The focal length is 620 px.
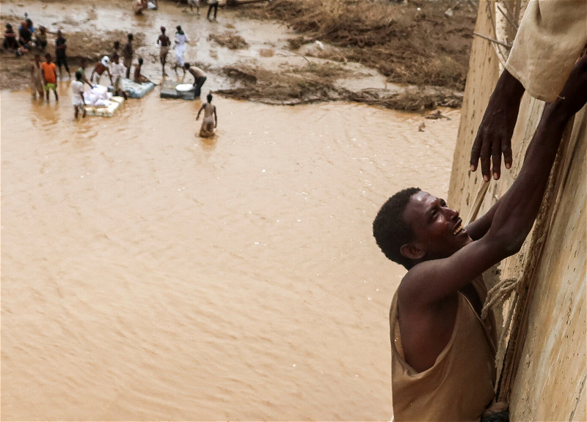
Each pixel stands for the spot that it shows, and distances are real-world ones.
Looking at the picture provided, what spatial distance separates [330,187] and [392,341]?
8266mm

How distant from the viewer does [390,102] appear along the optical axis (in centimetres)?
1447

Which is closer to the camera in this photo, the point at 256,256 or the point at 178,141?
the point at 256,256

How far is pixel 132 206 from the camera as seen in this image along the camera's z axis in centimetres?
955

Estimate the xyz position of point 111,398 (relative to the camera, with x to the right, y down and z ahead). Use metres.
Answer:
(-1.58, 1.63, 5.37)

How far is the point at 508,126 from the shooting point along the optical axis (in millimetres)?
1793

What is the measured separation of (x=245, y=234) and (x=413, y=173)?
3876mm

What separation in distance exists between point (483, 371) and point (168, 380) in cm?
416

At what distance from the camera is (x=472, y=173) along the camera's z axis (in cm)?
433

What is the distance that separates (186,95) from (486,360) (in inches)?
509

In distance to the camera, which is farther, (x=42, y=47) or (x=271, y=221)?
(x=42, y=47)

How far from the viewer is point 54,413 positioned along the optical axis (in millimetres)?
5094

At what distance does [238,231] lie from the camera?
8.93m

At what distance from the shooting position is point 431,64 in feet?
53.3

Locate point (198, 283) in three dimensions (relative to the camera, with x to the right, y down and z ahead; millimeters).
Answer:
(-1168, 889, 7602)

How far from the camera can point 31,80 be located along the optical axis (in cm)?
1435

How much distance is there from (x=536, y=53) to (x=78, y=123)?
488 inches

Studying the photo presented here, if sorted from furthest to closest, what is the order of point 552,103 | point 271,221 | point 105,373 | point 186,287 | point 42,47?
point 42,47
point 271,221
point 186,287
point 105,373
point 552,103

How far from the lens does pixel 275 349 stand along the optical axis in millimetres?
6379

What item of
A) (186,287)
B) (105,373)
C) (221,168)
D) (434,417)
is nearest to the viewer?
(434,417)

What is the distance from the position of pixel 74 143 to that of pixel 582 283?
37.9ft

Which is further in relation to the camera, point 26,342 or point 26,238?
point 26,238

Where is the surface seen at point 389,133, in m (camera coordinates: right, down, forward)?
(2.02, -1.64, 13.06)
